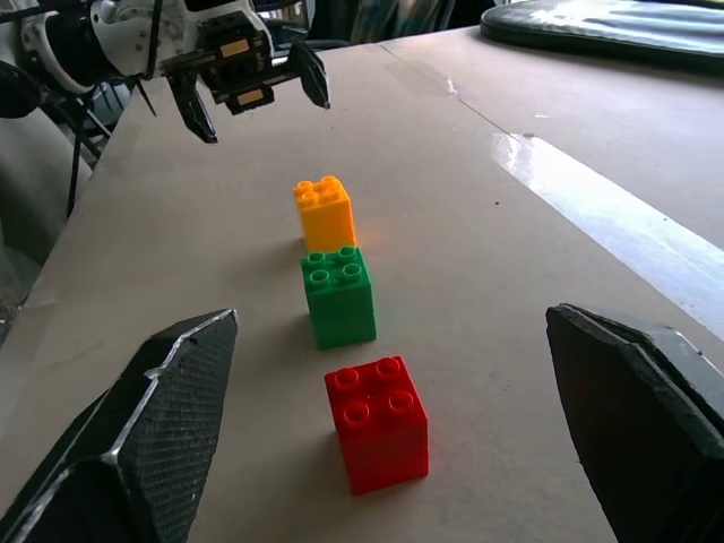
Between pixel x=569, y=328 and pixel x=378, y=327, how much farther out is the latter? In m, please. 0.145 m
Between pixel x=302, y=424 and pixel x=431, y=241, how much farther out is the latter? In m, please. 0.093 m
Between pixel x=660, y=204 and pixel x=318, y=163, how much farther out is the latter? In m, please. 0.100 m
